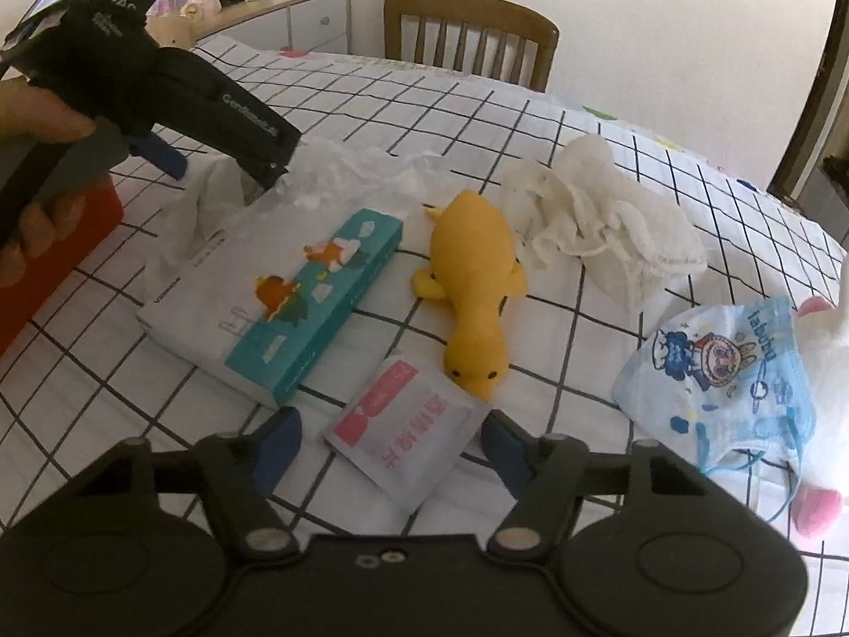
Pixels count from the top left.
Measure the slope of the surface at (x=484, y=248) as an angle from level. ~19°
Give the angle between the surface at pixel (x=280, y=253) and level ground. ~1°
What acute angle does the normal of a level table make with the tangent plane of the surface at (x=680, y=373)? ~79°
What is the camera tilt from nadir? ~39°
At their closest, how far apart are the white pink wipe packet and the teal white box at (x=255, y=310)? ~2cm
